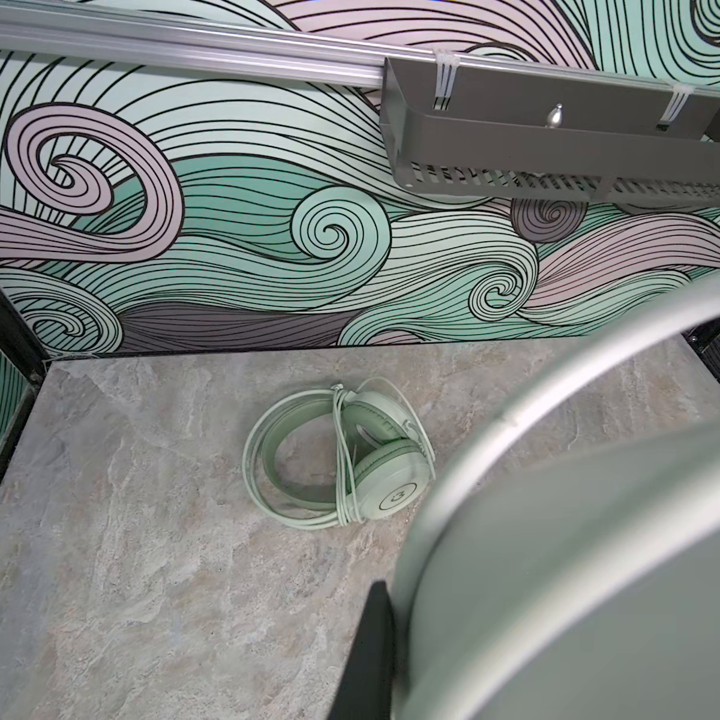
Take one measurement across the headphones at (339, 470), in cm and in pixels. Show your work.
Actual span ~ 17.4 cm
Edges: (324, 389), (350, 523)
Span in the image = sqrt((350 - 324)**2 + (523 - 389)**2) = 136 px
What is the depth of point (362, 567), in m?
0.481
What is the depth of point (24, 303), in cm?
55.3
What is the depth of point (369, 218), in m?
0.558
